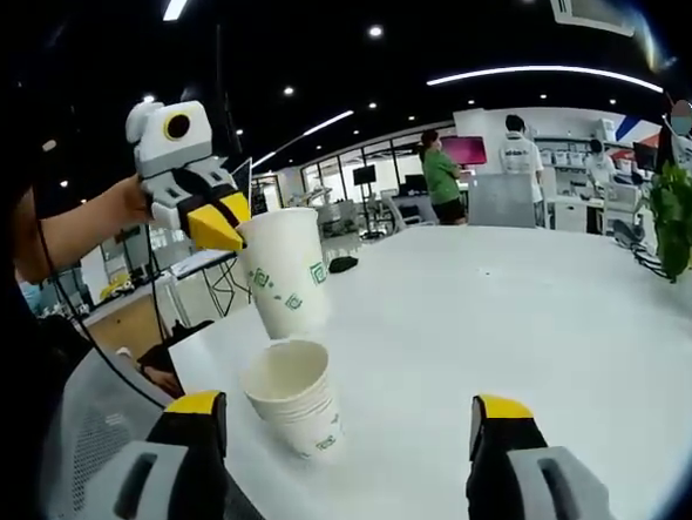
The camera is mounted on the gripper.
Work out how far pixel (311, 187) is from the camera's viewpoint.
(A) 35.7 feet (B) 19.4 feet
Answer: B
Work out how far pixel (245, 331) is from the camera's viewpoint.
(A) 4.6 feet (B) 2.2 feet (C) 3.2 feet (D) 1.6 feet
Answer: D
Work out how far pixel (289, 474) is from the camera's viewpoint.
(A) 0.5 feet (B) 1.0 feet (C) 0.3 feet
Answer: A
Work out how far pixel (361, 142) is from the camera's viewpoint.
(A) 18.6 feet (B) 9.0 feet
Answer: A
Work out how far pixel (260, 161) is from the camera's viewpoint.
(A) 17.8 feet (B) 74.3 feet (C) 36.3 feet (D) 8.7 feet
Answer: A
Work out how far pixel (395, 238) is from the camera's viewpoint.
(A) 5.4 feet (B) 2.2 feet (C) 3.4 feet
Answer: C
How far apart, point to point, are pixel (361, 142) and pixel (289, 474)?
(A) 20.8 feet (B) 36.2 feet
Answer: A
